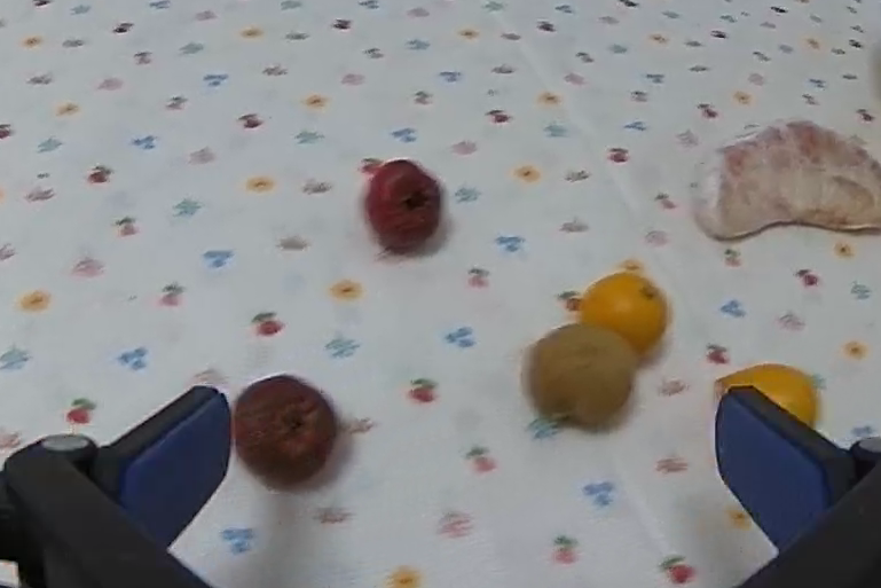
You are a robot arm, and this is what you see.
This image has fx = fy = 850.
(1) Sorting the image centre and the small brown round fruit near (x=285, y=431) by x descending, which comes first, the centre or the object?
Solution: the centre
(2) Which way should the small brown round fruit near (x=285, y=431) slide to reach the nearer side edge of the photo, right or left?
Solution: left
